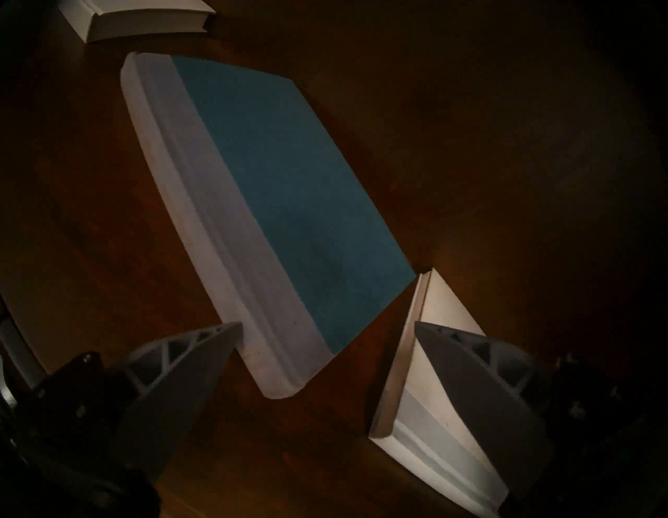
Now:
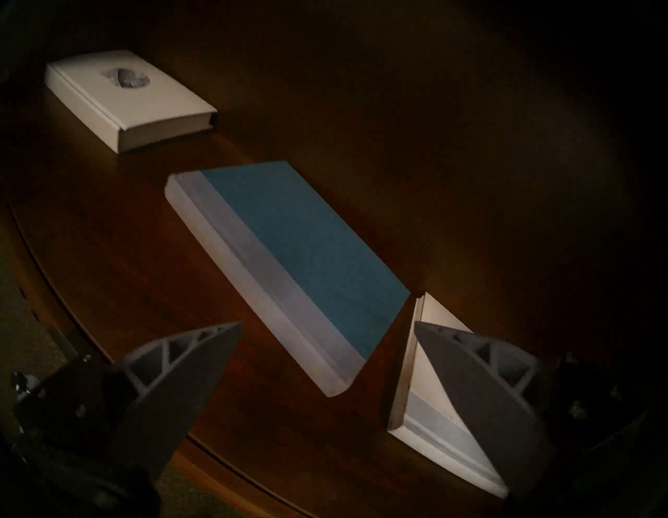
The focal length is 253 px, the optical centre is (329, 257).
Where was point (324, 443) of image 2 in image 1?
[285, 451]
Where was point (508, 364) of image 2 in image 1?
on the gripper
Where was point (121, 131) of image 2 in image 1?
[95, 16]
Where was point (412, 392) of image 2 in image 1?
[407, 391]
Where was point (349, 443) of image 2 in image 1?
[318, 452]
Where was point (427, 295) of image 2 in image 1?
[434, 272]
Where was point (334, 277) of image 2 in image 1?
[329, 227]
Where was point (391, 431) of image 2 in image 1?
[374, 439]
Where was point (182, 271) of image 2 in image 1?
[115, 184]
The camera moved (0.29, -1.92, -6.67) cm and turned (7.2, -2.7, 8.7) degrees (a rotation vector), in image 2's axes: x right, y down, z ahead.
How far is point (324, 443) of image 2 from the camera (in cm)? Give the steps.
Same point in image 1: (285, 451)
Lens distortion: too large to triangulate
Depth by eye ≈ 17.9 cm
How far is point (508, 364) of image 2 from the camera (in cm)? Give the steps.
Same point in image 1: it moves with the camera, so can't triangulate
Depth by eye ≈ 6.9 cm
